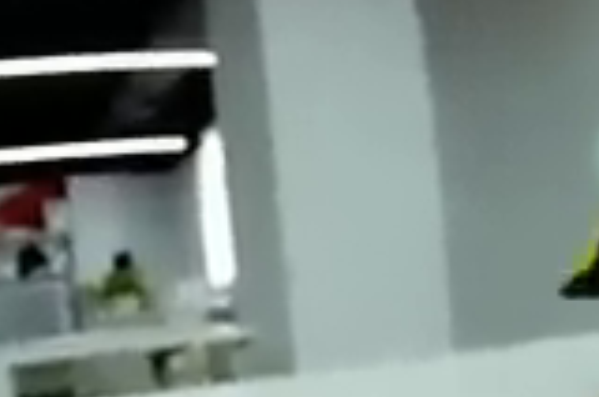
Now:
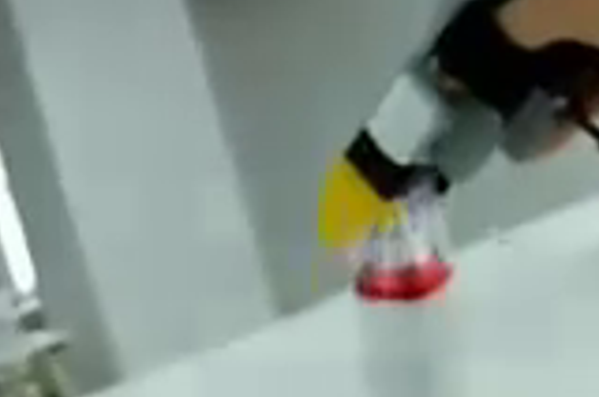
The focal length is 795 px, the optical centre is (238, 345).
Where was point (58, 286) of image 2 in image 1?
[252, 287]
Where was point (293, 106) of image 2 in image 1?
[505, 158]
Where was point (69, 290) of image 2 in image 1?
[263, 292]
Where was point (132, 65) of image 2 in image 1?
[361, 95]
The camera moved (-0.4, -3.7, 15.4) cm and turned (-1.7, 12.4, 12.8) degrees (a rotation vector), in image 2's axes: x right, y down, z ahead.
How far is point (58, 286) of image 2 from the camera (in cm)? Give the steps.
Match in image 1: (252, 287)
Lens distortion: small
With the camera's turn undone = (252, 287) rotated by (1.7, -12.4, -12.8) degrees = (63, 280)
Disparity in y = 280 - 286 = -6 px, too small to triangulate
Estimated depth ~ 299.6 cm
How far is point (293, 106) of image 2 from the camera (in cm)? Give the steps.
Match in image 1: (505, 158)
Lens distortion: too large to triangulate
Estimated depth ~ 368.5 cm
